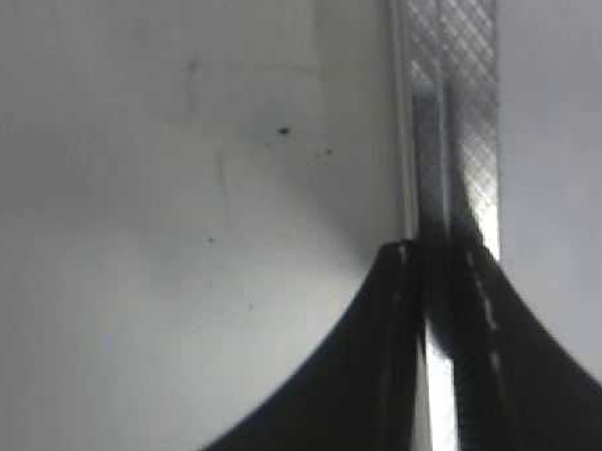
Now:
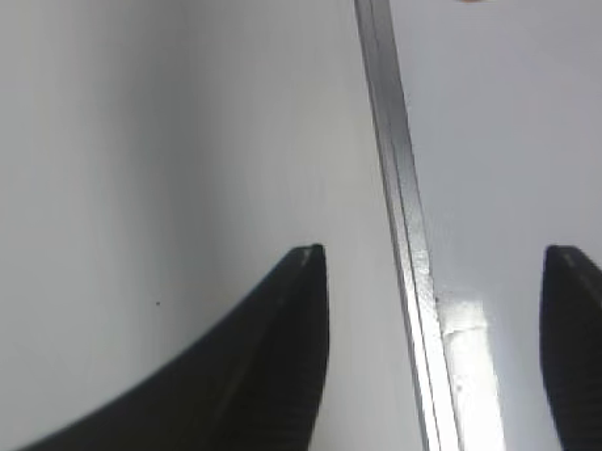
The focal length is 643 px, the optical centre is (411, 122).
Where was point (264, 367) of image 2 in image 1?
on the gripper
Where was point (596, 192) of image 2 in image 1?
out of view
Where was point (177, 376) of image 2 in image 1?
on the gripper
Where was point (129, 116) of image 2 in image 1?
out of view
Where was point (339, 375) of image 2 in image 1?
out of view
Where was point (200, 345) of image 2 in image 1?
on the gripper
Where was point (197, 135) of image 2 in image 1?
out of view
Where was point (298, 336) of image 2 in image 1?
on the gripper
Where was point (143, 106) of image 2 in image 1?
out of view
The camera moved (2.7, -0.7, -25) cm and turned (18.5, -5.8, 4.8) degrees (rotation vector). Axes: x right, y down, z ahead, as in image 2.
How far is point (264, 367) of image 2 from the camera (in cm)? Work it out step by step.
Match in image 1: it moves with the camera, so can't triangulate
Estimated depth ≈ 8.0 cm
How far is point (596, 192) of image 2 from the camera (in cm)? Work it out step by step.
Match in image 1: out of view, so can't triangulate
Estimated depth ≈ 37.3 cm
